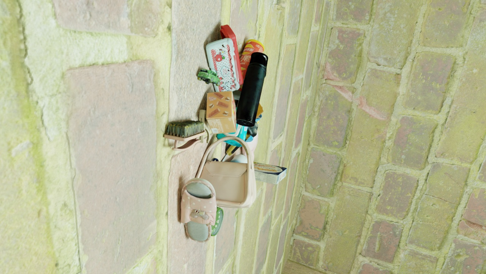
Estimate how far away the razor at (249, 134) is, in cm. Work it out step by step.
Opposite edges: (225, 153), (258, 126)
Actual size across the line of sight: about 15.4 cm
Size in pixels = sqrt((258 - 225)^2 + (153 - 126)^2) = 43 px
Focal length: about 350 px
Distance = focal length * actual size / size in pixels = 350 * 15.4 / 43 = 125.3 cm
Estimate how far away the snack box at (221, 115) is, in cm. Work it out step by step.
Opposite edges: (221, 91), (221, 133)
Actual size across the line of sight: about 12.7 cm
Size in pixels = 133 - 91 = 42 px
Distance = focal length * actual size / size in pixels = 350 * 12.7 / 42 = 105.8 cm
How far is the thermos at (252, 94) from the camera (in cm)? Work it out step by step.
Opposite edges: (260, 52), (243, 126)
Actual size across the line of sight: about 25.0 cm
Size in pixels = sqrt((260 - 243)^2 + (126 - 52)^2) = 76 px
Distance = focal length * actual size / size in pixels = 350 * 25.0 / 76 = 115.1 cm
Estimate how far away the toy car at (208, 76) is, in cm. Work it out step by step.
Opposite edges: (196, 75), (219, 80)
Actual size across the line of sight: about 6.7 cm
Size in pixels = sqrt((219 - 196)^2 + (80 - 75)^2) = 24 px
Distance = focal length * actual size / size in pixels = 350 * 6.7 / 24 = 97.7 cm
